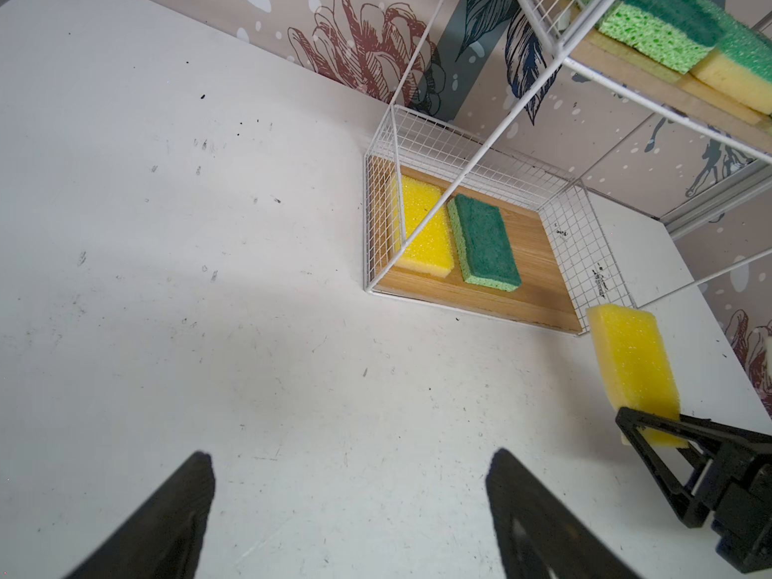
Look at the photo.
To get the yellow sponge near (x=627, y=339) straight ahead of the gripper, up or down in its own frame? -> It's down.
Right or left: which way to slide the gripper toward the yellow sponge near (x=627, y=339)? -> It's right for the yellow sponge near (x=627, y=339).
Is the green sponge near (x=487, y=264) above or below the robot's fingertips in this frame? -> The green sponge near (x=487, y=264) appears above the robot's fingertips in the frame.
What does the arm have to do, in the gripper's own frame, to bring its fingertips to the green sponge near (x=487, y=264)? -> Move the gripper 6.5 inches right, 3.1 inches down and 11.4 inches forward.
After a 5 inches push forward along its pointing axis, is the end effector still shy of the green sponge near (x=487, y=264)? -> yes
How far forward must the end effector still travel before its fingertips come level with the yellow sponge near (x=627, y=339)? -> 7.4 inches ahead.
